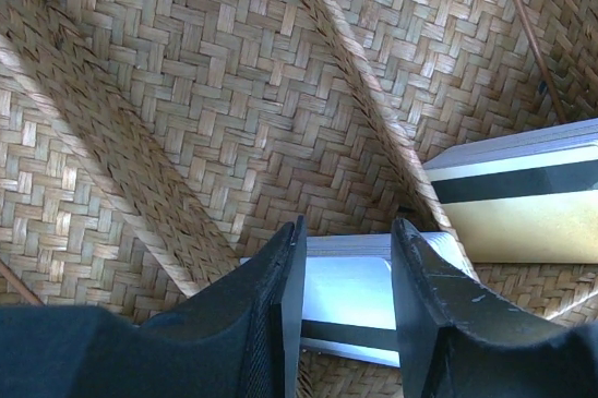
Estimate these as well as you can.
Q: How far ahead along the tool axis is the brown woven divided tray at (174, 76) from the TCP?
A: 7.3 cm ahead.
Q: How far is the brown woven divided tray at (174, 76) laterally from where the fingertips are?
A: 7.2 cm to the left, more or less.
